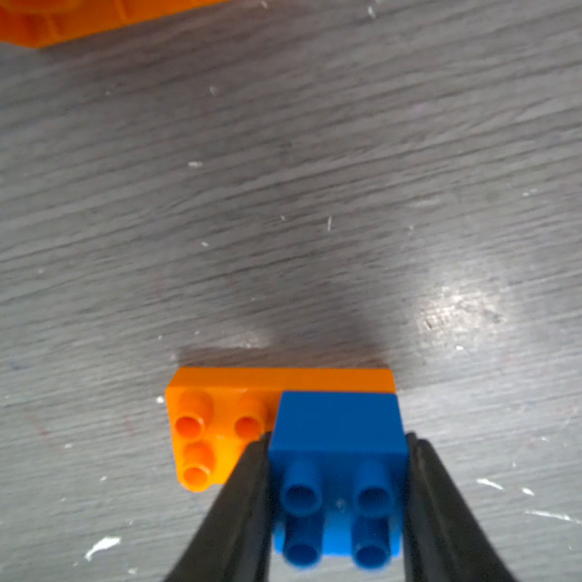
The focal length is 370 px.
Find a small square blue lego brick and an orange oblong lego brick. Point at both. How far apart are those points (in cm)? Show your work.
Small square blue lego brick: pixel (337, 444), depth ≈ 7.5 cm
Orange oblong lego brick: pixel (222, 402), depth ≈ 9.4 cm
Difference in the image plane ≈ 2.9 cm
Depth difference = 9.4 − 7.5 = 1.9 cm
Total distance = √(difference in the image plane² + depth difference²) = √(2.9² + 1.9²) = 3.5 cm
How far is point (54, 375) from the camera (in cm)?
10.6
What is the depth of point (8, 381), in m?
0.106
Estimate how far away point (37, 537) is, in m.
0.124
